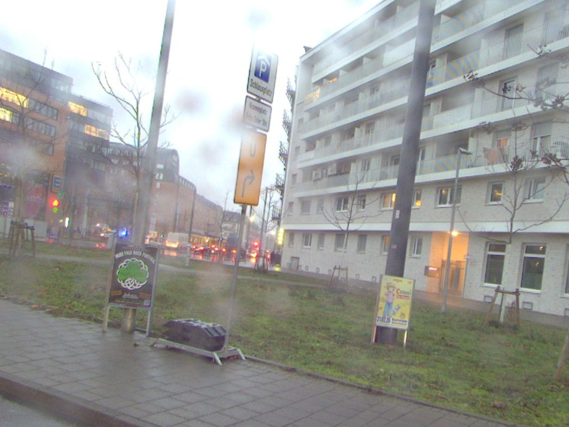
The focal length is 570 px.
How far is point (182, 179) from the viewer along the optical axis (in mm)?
7167

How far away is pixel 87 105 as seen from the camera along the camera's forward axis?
1792 centimetres

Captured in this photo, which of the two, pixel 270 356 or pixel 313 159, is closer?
pixel 270 356

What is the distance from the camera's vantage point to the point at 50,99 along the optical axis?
16991mm

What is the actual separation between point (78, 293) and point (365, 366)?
6.57m

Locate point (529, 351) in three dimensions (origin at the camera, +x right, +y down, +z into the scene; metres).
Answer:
(4.95, 2.68, 11.15)

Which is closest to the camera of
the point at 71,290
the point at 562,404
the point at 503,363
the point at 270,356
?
the point at 562,404

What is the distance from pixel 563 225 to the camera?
26.3 metres

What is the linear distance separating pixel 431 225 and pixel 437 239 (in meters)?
1.32

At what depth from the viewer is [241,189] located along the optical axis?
275 inches

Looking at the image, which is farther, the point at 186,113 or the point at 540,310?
the point at 540,310

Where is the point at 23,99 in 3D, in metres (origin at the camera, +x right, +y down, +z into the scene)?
(-7.54, -3.15, 17.06)

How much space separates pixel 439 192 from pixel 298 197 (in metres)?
21.1

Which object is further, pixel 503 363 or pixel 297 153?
pixel 297 153

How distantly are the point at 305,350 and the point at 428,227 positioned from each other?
95.0ft

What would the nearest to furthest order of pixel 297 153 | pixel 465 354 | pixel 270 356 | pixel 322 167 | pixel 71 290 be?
pixel 270 356 < pixel 465 354 < pixel 71 290 < pixel 322 167 < pixel 297 153

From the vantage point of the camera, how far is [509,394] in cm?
725

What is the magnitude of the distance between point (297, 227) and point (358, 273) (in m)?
12.5

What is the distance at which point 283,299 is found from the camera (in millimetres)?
16595

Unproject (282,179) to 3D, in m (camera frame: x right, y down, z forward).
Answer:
(-0.03, -0.41, 7.19)

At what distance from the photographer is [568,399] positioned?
6.97m

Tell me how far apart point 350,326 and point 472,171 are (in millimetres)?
22544

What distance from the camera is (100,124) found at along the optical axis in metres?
12.8
